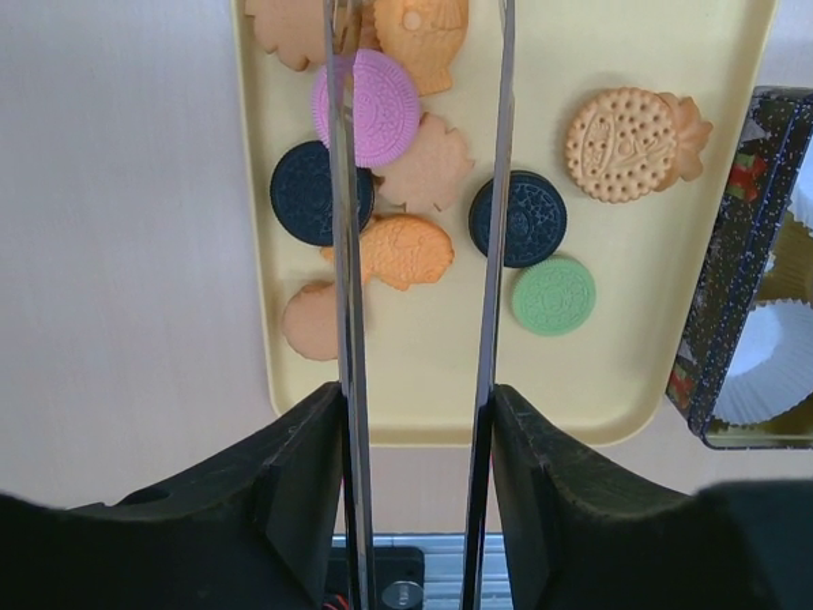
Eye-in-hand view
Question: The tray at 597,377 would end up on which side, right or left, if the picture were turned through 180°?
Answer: left

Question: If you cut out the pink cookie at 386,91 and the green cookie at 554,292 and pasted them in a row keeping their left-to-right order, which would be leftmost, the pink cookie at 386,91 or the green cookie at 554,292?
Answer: the pink cookie

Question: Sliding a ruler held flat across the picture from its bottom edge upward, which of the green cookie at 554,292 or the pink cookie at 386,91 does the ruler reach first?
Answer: the green cookie

